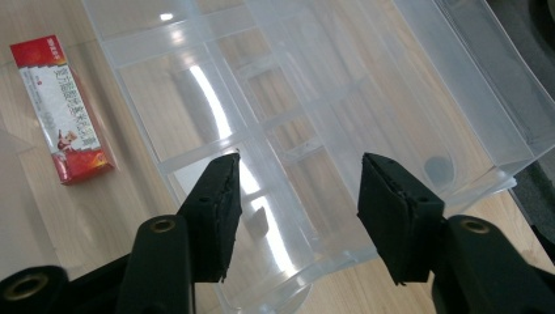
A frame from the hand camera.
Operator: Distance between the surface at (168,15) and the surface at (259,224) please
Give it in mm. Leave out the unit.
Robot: 265
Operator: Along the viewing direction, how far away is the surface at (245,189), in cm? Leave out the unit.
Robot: 30.1
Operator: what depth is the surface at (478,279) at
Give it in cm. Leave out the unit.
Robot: 5.5
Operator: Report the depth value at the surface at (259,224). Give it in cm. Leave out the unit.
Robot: 29.5
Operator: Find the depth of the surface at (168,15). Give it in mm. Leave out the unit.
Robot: 333
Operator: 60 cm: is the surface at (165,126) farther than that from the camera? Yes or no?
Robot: No
